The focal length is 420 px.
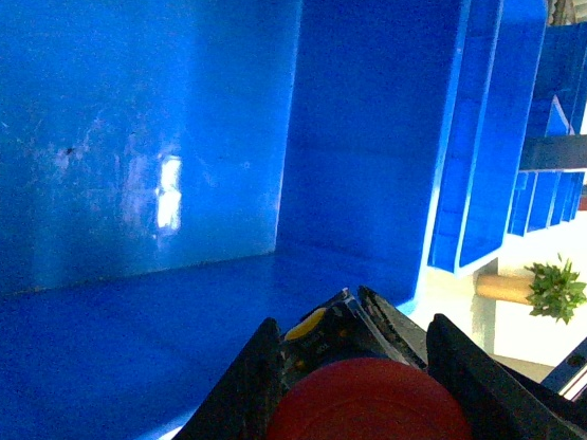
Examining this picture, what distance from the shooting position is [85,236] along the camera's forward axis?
0.311m

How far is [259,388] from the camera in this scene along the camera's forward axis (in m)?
0.071

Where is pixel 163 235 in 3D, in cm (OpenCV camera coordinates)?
(-11.1, 1.3, 36.3)

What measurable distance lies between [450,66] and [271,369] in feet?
1.148

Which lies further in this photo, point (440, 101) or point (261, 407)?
point (440, 101)

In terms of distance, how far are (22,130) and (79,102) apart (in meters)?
0.042

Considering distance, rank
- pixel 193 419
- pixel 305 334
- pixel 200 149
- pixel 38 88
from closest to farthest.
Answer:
pixel 193 419 < pixel 305 334 < pixel 38 88 < pixel 200 149

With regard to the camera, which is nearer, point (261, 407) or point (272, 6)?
point (261, 407)

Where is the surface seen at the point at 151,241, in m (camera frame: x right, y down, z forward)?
(-0.118, 0.018, 0.356)

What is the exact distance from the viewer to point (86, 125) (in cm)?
30.2

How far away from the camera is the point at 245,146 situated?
0.417 metres

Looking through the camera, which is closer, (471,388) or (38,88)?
(471,388)

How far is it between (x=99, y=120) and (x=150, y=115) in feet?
0.137

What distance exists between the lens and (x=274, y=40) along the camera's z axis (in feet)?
1.399

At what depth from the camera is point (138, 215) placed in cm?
34.3

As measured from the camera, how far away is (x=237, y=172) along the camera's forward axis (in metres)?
0.413

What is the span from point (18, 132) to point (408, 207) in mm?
303

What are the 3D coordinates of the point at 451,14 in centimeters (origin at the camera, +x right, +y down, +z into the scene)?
(13.2, -17.2, 35.4)

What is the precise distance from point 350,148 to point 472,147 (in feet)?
0.595

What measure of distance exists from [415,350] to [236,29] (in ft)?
1.216

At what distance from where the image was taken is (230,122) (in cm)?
40.0

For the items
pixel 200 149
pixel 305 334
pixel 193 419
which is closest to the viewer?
pixel 193 419

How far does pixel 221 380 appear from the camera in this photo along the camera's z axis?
72 mm
